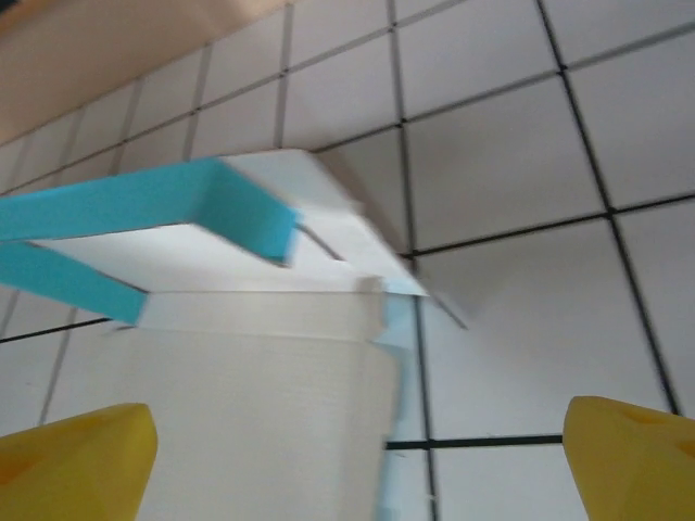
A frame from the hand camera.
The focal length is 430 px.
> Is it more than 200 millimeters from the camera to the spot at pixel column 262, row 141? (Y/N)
Y
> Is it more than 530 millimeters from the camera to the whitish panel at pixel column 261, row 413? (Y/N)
N
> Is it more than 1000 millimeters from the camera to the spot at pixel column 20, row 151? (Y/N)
N
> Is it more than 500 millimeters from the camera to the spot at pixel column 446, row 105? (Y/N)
N
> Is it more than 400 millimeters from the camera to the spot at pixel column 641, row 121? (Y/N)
N
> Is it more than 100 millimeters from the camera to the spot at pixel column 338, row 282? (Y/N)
Y
